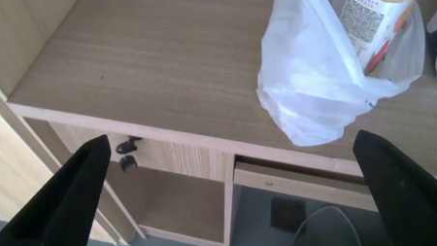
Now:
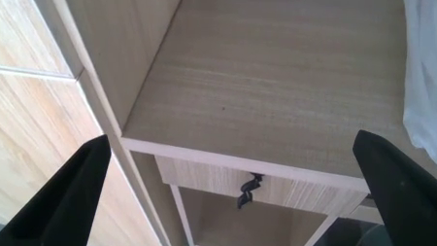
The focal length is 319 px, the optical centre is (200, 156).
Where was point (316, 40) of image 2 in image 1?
[201, 17]
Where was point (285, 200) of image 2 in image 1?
[173, 166]
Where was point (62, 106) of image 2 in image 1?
out of view
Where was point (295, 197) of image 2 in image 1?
[180, 162]
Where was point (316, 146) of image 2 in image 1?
[176, 108]
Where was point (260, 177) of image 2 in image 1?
[136, 140]
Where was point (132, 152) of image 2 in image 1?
[26, 118]
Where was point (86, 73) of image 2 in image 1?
out of view
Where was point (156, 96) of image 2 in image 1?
[46, 67]
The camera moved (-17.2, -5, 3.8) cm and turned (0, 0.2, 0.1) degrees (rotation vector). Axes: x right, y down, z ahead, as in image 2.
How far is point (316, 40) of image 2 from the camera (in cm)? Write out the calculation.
In image 1: (201, 17)
Lens distortion: small
With the camera's turn undone = (201, 17) rotated by (0, -0.2, -0.1) degrees = (200, 17)
Shift in x = 200 − 316 = -116 px
Pixels from centre = 200 − 200 = 0 px
Depth = (focal length × move right − pixels from centre × move ahead) ÷ shift = (319 × (-17.2) − 0 × 3.8) ÷ (-116) = (-5486.8 − 0) ÷ (-116) = -5486.8 ÷ (-116) = 47.3 cm
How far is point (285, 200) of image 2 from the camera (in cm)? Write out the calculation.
In image 1: (173, 166)
Lens distortion: small
With the camera's turn undone = (173, 166) rotated by (0, -0.2, -0.1) degrees = (172, 166)
Shift in x = 172 − 285 = -113 px
Pixels from centre = 172 − 200 = -28 px
Depth = (focal length × move right − pixels from centre × move ahead) ÷ shift = (319 × (-17.2) − (-28) × 3.8) ÷ (-113) = (-5486.8 − (-106.4)) ÷ (-113) = -5380.4 ÷ (-113) = 47.6 cm
